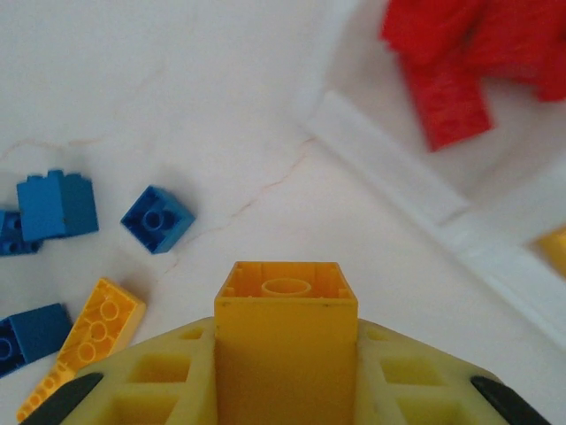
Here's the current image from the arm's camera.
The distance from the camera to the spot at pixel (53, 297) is 25.2 cm.
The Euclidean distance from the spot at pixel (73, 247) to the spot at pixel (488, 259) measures 26.5 cm.
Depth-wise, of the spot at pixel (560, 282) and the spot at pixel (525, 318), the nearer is the spot at pixel (560, 282).
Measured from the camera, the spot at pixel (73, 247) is 25.1 cm away.
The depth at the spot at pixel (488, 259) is 16.7 cm.
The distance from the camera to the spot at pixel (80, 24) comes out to 25.7 cm.
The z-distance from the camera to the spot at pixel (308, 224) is 22.2 cm.
